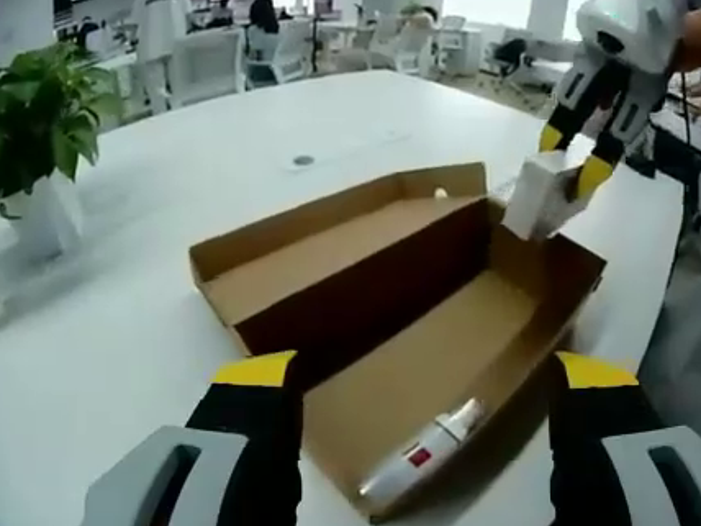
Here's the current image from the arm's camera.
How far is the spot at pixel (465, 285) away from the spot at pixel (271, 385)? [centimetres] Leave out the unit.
31.5
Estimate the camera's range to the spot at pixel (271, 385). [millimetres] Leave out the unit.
95
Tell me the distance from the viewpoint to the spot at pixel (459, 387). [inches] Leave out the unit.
11.1
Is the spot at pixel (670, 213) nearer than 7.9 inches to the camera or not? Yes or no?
No.
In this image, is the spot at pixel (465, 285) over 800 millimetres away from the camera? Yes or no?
No.
